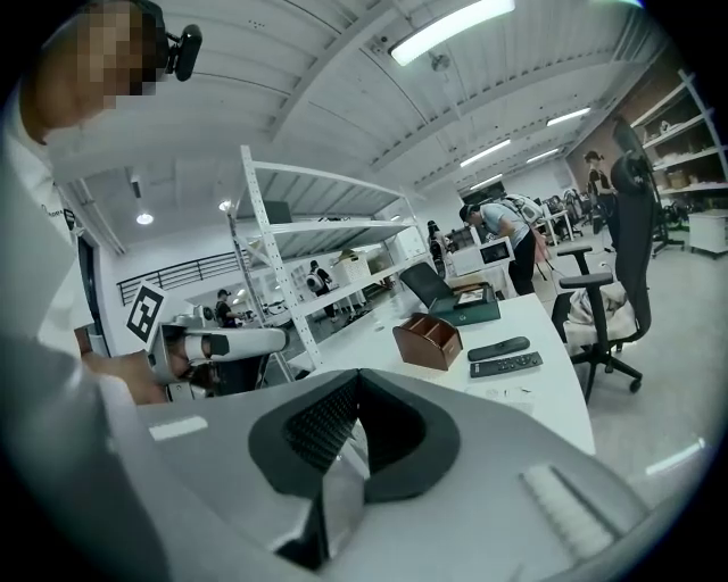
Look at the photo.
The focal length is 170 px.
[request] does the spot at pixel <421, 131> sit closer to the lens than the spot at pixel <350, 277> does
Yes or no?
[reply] No
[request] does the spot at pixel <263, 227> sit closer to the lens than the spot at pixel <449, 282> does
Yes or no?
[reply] Yes
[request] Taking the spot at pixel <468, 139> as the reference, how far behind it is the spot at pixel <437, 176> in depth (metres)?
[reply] 1.26 metres
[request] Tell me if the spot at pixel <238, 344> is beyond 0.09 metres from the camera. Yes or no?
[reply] Yes
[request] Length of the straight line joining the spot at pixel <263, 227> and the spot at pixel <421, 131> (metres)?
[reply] 2.86 metres
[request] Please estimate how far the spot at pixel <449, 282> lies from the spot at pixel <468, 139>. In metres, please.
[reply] 3.26 metres
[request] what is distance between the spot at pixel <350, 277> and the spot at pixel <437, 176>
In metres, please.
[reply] 4.10 metres
